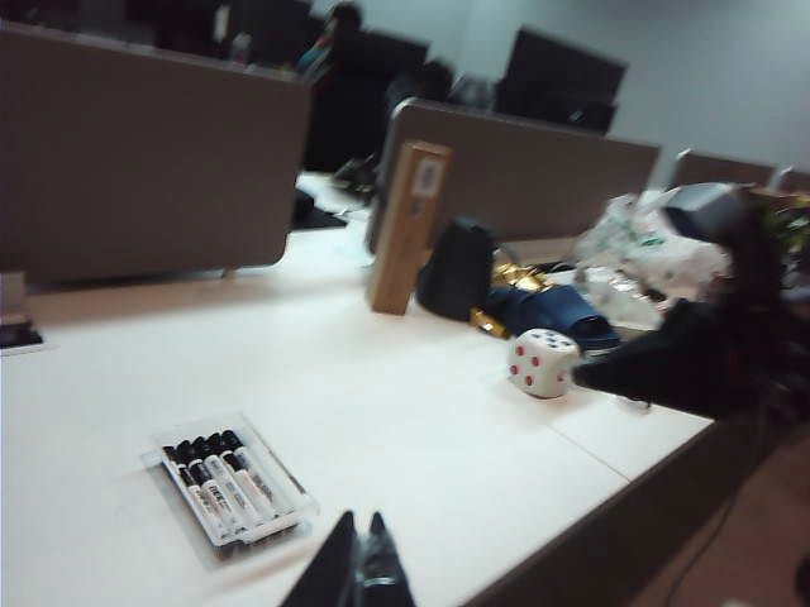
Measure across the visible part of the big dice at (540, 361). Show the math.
Actual size ≈ 10.5 cm
Opposite edges: (528, 393), (552, 332)
Size in the image = √((552 - 528)² + (393 - 332)²) = 66 px
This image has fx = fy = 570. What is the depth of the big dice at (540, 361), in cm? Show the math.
Distance = focal length · actual size / size in the image = 570 · 10.5 / 66 = 90.7 cm
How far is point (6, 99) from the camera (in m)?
0.674
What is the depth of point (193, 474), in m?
0.558
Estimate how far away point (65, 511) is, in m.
0.503
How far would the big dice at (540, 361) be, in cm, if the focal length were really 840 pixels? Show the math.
Distance = focal length · actual size / size in the image = 840 · 10.5 / 66 = 133.6 cm
